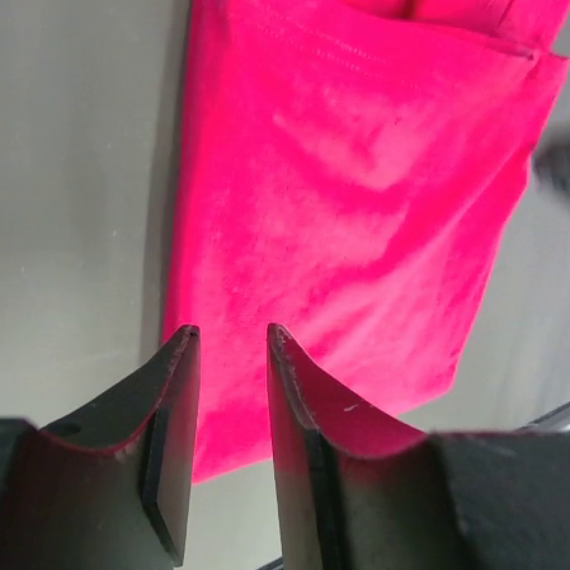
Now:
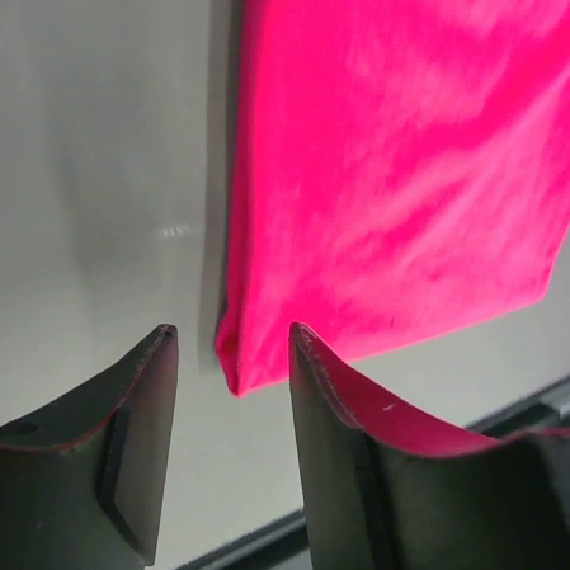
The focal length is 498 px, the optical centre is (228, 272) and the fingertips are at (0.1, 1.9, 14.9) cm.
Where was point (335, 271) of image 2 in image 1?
[255, 383]
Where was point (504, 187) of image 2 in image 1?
[408, 305]
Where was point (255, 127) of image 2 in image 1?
[184, 277]
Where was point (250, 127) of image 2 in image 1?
[180, 276]
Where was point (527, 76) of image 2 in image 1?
[423, 222]
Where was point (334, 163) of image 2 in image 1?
[254, 300]
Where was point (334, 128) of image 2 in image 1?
[254, 274]
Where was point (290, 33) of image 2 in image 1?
[215, 205]
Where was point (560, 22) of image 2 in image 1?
[450, 179]
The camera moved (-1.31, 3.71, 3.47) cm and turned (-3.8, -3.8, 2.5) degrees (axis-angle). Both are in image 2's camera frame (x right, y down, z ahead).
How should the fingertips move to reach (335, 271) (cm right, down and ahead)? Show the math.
Same point in image 1: (255, 383)
Lens distortion: small
Corrected for the turn = (255, 383) rotated by (3.8, 3.8, -2.5) degrees = (292, 347)
Shift in y = 347 - 271 = 76 px
Pixels from centre = 347 - 272 = 75 px
Depth = (focal length * move down - pixels from centre * move ahead) / shift = (498 * 3.71 - 75 * 3.47) / 76 = (1847.58 - 260.25) / 76 = 1587.33 / 76 = 20.9 cm
Right of the camera = (x - centre x) * depth / focal length = (335 - 228) * 20.9 / 498 = 4.5 cm
Down from the camera = (y - centre y) * depth / focal length = (271 - 272) * 20.9 / 498 = 0.0 cm
Offset = (right, down, depth) - fingertips = (4.5, 0.0, 20.9) - (0.1, 1.9, 14.9) = (4.4, -1.9, 6.0) cm
Would closing now pinch that exact spot? no
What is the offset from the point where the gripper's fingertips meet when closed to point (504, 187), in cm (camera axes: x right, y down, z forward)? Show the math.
Same point in image 1: (408, 305)
Lens distortion: small
Corrected for the turn = (408, 305) rotated by (3.8, 3.8, -2.5) degrees = (447, 264)
Shift in y = 264 - 187 = 77 px
Pixels from centre = 264 - 272 = -8 px
Depth = (focal length * move down - pixels from centre * move ahead) / shift = (498 * 3.71 - (-8) * 3.47) / 77 = (1847.58 - (-27.76)) / 77 = 1875.34 / 77 = 24.4 cm
Right of the camera ≈ 13.7 cm
Down from the camera ≈ -4.2 cm
Offset = (right, down, depth) - fingertips = (13.7, -4.2, 24.4) - (0.1, 1.9, 14.9) = (13.6, -6.1, 9.5) cm
Would closing now pinch that exact spot? no
